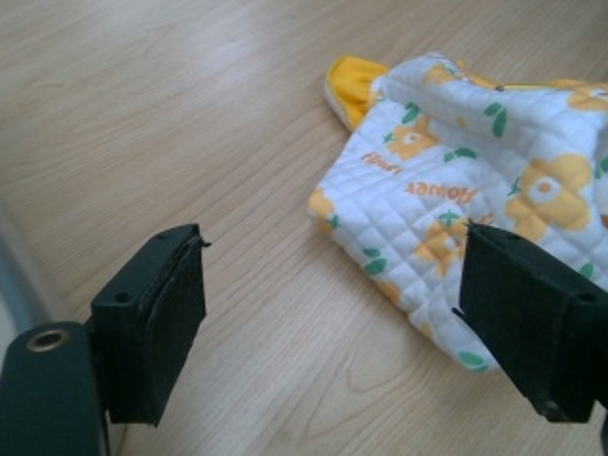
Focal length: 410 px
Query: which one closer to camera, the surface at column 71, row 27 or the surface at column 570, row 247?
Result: the surface at column 570, row 247
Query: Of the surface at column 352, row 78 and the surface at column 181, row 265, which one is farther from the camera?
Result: the surface at column 352, row 78
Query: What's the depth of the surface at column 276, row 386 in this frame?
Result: 0.183m
